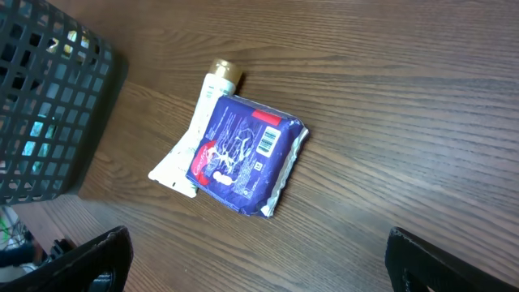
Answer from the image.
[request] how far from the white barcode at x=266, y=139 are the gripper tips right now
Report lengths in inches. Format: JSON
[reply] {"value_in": 8.5}
